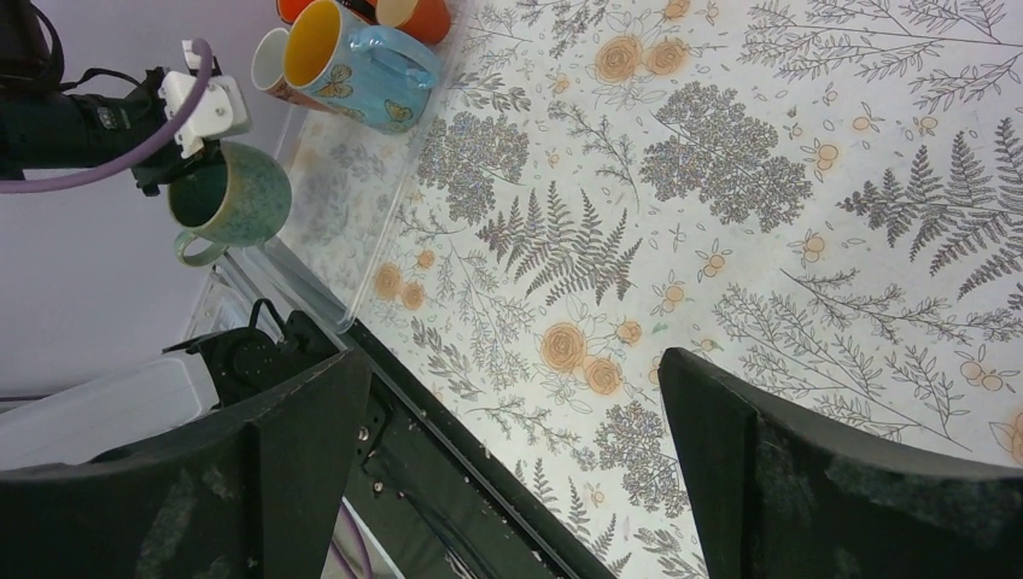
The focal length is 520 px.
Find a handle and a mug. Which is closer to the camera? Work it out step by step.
Handle: at (378, 36), depth ≈ 43.8 cm
Mug: at (228, 202), depth ≈ 50.0 cm
Comparison: 43.8 < 50.0
Closer to the camera: handle
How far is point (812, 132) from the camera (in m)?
0.338
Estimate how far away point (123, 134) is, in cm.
41.8
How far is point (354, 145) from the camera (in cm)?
59.5
